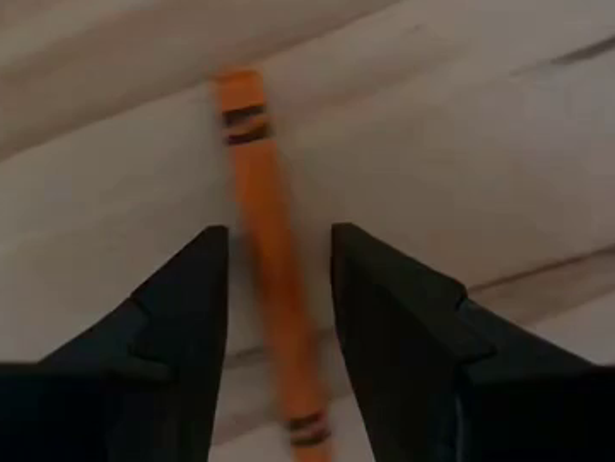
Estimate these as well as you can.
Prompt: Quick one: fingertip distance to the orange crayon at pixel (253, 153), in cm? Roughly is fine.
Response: 2cm

